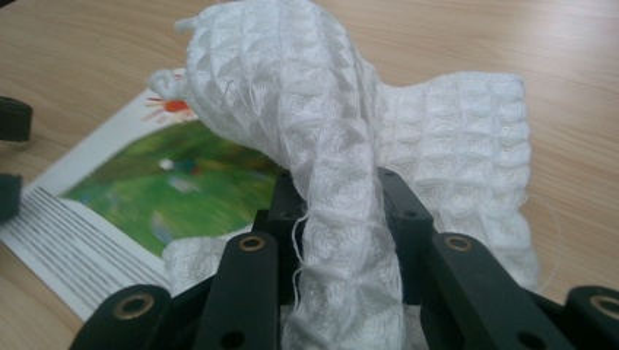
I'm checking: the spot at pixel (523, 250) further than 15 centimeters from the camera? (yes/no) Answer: No
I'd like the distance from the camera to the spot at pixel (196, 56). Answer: 9.5 centimeters
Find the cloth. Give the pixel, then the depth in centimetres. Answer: (292, 95), 8.3 centimeters
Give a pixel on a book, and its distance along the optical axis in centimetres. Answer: (175, 191), 13.8 centimeters
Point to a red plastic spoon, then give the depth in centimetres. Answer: The camera can't see the red plastic spoon from here.
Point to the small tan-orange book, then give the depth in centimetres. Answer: I don't see any small tan-orange book in this image.
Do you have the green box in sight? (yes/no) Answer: No
